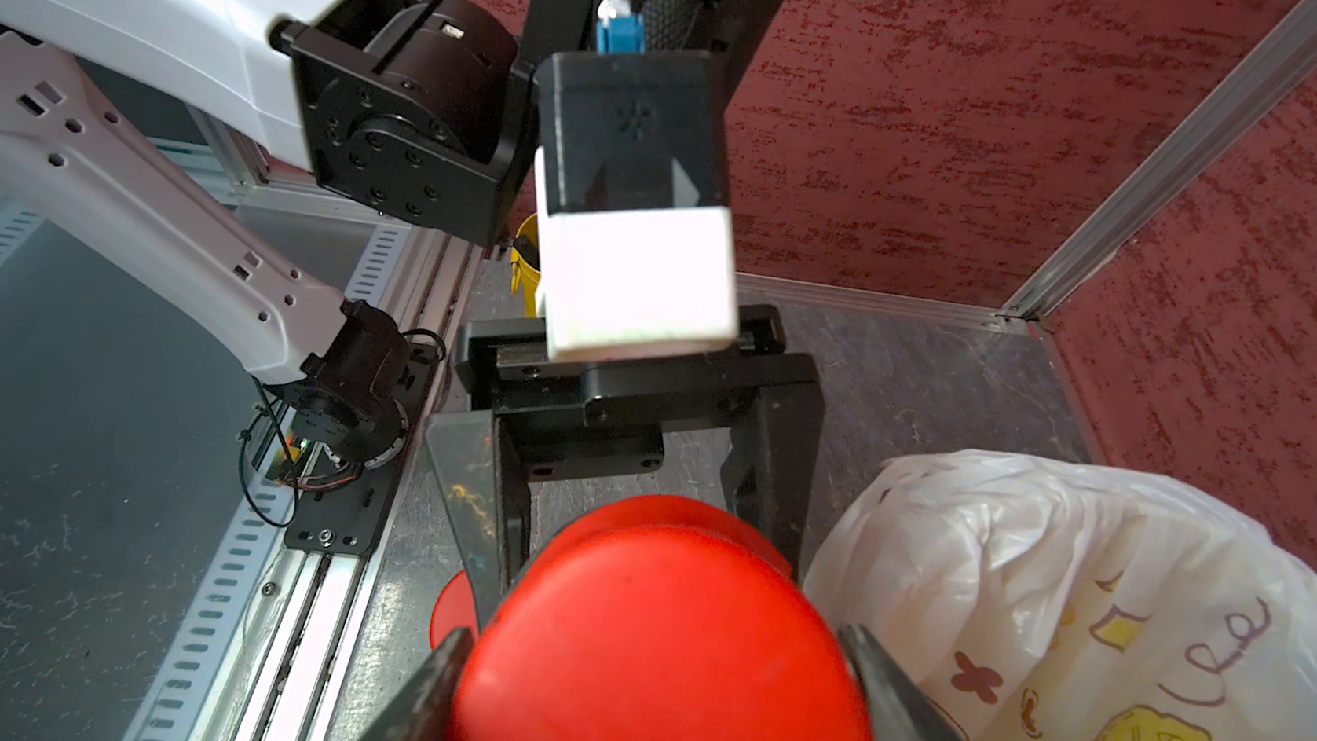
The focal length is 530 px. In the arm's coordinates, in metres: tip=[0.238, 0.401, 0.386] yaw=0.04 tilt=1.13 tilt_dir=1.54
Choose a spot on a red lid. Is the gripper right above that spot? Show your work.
Red lid: pixel (659, 712)
Going straight down, the gripper lands at: (650, 664)
Gap right in the image ≈ -0.002 m
Gap up in the image ≈ -0.009 m
Image right, in the arm's axes = (cos(yaw), sin(yaw)) = (cos(0.04), sin(0.04)) = (0.999, 0.040)
Image up, in the arm's axes = (-sin(yaw), cos(yaw)) = (-0.040, 0.999)
Move = gap right × image right + gap up × image up = -0.002 × (0.999, 0.040) + (-0.009) × (-0.040, 0.999) = (-0.002, -0.009) m
Target = tip + move = (0.238, 0.401) + (-0.002, -0.009) = (0.236, 0.392) m
Distance to move = √((-0.002)² + (-0.009)²) = 0.009 m
Lined up (within 0.02 m)? 0.009 < 0.02, so yes
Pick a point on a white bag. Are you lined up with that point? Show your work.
White bag: pixel (1140, 659)
Going straight down, the gripper lands at: (650, 664)
Gap right in the image ≈ 0.232 m
Gap up in the image ≈ 0.029 m
Image right, in the arm's axes = (cos(yaw), sin(yaw)) = (cos(0.04), sin(0.04)) = (0.999, 0.040)
Image up, in the arm's axes = (-sin(yaw), cos(yaw)) = (-0.040, 0.999)
Move = gap right × image right + gap up × image up = 0.232 × (0.999, 0.040) + 0.029 × (-0.040, 0.999) = (0.231, 0.038) m
Target = tip + move = (0.238, 0.401) + (0.231, 0.038) = (0.469, 0.439) m
Distance to move = √(0.231² + 0.038²) = 0.234 m
Lined up (within 0.02 m)? 0.234 ≥ 0.02, so no
